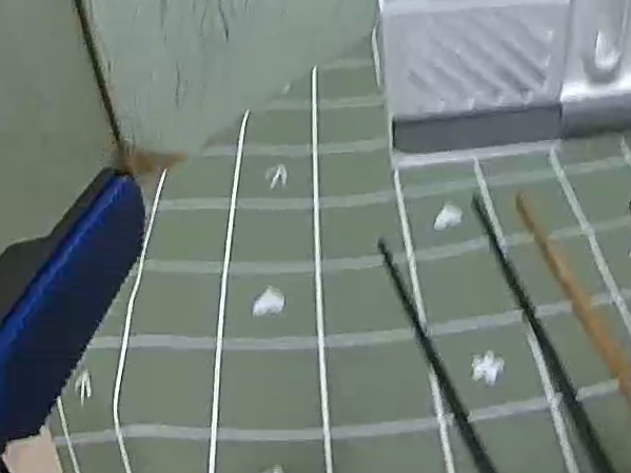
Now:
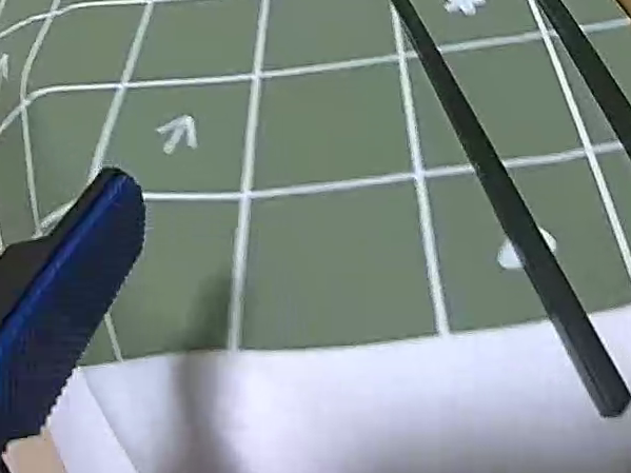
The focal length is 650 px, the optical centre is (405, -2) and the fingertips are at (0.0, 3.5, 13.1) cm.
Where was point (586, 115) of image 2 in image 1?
[580, 469]
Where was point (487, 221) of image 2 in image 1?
out of view
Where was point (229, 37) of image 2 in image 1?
[295, 392]
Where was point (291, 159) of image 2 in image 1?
out of view
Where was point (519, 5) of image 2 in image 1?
[531, 371]
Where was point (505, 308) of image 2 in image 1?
out of view
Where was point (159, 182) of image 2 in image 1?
out of view
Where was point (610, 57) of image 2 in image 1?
[599, 422]
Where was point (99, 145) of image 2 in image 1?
out of view
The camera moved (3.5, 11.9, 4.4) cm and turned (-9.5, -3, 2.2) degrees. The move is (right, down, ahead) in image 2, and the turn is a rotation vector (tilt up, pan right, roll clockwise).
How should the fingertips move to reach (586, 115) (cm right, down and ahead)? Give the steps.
In image 1: (580, 469)
Lens distortion: too large to triangulate
Depth by eye ~ 18.7 cm
Right of the camera ~ 5.4 cm
Down from the camera ~ 3.5 cm
From the fingertips = (right, down, depth) - fingertips = (5.4, 3.5, 18.7) - (0.0, 3.5, 13.1) = (5.4, 0.0, 5.6) cm
Between the fingers? no
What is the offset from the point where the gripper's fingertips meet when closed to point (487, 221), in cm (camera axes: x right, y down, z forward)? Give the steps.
In image 1: out of view, so can't triangulate
Depth by eye ~ 16.1 cm
Right of the camera ~ 2.1 cm
Down from the camera ~ 5.8 cm
From the fingertips = (right, down, depth) - fingertips = (2.1, 5.8, 16.1) - (0.0, 3.5, 13.1) = (2.1, 2.3, 3.0) cm
Between the fingers? no
